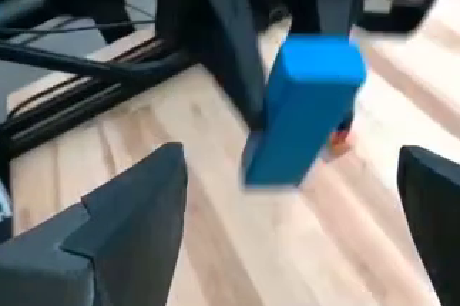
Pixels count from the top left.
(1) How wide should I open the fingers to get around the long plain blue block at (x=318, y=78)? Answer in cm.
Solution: 2.4 centimetres
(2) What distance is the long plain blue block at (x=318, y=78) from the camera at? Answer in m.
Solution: 0.135 metres
